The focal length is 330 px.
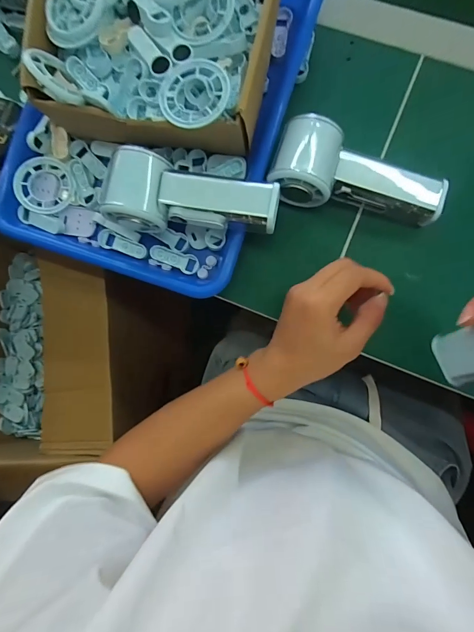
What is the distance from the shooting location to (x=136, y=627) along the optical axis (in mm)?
156

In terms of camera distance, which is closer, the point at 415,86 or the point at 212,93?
the point at 212,93

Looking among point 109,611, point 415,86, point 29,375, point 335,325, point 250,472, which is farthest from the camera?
point 29,375

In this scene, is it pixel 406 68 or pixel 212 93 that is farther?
pixel 406 68

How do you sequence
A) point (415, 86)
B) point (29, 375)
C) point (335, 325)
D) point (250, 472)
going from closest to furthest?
point (335, 325), point (250, 472), point (415, 86), point (29, 375)

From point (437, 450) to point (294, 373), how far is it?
0.256 meters

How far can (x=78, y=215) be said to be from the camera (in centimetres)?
34.1

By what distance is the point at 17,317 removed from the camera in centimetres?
73.0

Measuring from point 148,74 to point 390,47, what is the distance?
0.239 meters

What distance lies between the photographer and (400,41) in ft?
1.057

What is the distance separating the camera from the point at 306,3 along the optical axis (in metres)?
0.320

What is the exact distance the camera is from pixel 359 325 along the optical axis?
256 millimetres

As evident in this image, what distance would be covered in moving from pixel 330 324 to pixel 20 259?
762mm

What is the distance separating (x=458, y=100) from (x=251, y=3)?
0.693 feet

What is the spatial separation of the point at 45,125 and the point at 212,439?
0.353m

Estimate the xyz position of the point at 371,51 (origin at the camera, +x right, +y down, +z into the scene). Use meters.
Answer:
(0.133, -0.261, 0.327)

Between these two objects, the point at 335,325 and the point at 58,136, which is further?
the point at 58,136

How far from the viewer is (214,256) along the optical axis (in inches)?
13.06

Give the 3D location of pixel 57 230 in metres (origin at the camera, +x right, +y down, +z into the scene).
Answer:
(-0.183, -0.087, 0.338)

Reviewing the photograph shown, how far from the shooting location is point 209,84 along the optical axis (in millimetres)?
262

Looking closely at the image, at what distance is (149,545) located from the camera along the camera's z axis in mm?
202

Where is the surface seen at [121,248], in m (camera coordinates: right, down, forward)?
(-0.117, -0.069, 0.336)

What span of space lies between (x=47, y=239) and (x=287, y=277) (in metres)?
0.248
